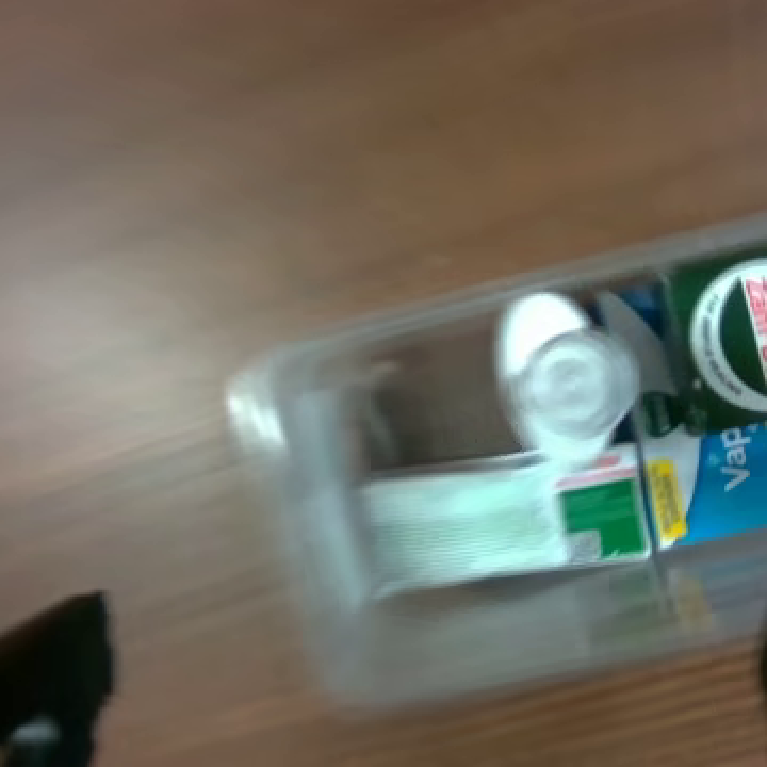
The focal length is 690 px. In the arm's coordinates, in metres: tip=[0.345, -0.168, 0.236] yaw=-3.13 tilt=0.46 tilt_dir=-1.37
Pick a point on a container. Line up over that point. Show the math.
Container: at (369, 401)
Where the gripper would land: (483, 457)
Error right in the picture ≈ -0.058 m
Error up in the picture ≈ 0.024 m
Picture right, in the arm's axes = (cos(yaw), sin(yaw)) = (cos(-3.13), sin(-3.13)) = (-1.000, -0.012)
Picture up, in the arm's axes = (-sin(yaw), cos(yaw)) = (0.012, -1.000)
Move = error right * picture right + error up * picture up = -0.058 * (-1.000, -0.012) + 0.024 * (0.012, -1.000) = (0.058, -0.023) m
New position = tip + move = (0.345, -0.168) + (0.058, -0.023) = (0.403, -0.191) m
Length of the move = sqrt(0.058^2 + (-0.023)^2) = 0.062 m
Lined up already (within 0.02 m)? 0.062 >= 0.02, so no
